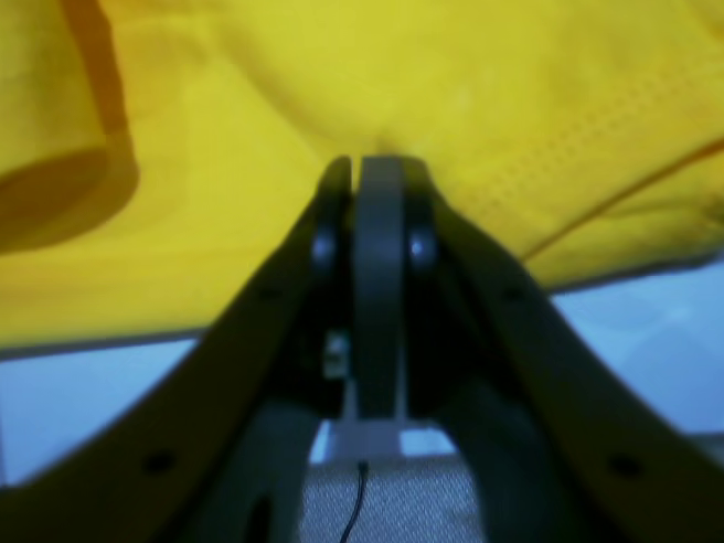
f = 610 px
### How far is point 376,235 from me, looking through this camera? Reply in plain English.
The distance from the camera to point 376,235 is 91 mm.

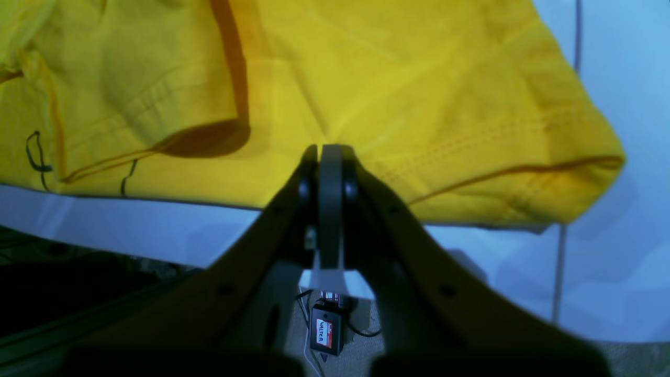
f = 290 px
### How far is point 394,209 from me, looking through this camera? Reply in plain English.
The distance from the camera to point 394,209 is 84 mm.

